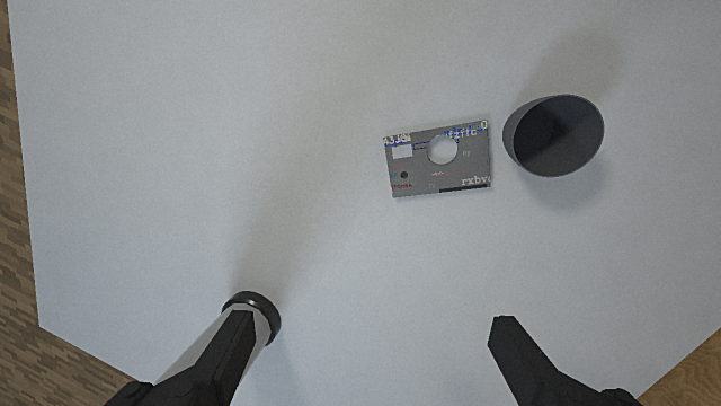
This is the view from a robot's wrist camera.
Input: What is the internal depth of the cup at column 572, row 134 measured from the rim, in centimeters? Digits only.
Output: 6.6
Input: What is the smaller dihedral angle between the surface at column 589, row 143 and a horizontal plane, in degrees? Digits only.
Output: 88
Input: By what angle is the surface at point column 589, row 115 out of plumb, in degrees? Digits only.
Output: 2
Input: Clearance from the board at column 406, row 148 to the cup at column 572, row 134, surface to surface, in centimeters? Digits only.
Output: 1.2
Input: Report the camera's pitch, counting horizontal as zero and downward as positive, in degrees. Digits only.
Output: 68
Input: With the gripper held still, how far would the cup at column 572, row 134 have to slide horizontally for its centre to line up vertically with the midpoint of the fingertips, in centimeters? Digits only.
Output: 13.0
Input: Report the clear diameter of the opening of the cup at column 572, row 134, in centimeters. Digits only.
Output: 5.9
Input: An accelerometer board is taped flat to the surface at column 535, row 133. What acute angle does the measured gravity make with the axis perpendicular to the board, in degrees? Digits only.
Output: 0
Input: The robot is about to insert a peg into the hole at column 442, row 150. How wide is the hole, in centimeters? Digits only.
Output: 3.1
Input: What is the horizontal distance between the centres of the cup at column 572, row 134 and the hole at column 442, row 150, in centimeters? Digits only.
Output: 8.1
